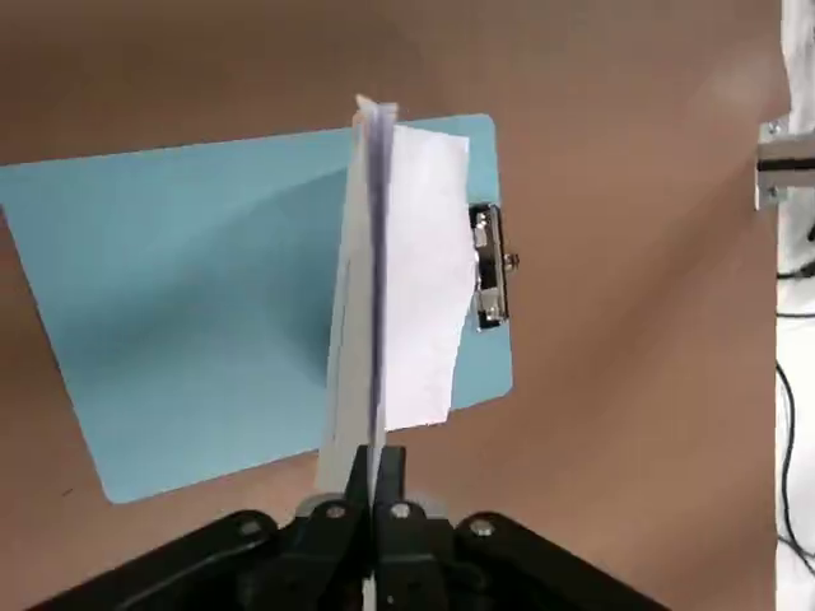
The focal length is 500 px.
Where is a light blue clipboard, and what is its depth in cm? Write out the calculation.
Location: (180, 264)
Endpoints: (173, 147), (209, 478)
Size in the image = sqrt((209 - 173)^2 + (478 - 147)^2) = 333 px
Actual size: about 22.4 cm
Depth = focal length * actual size / size in the image = 500 * 22.4 / 333 = 33.6 cm
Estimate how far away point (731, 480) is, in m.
0.546
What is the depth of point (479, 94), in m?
0.350
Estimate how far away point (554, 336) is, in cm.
42.0
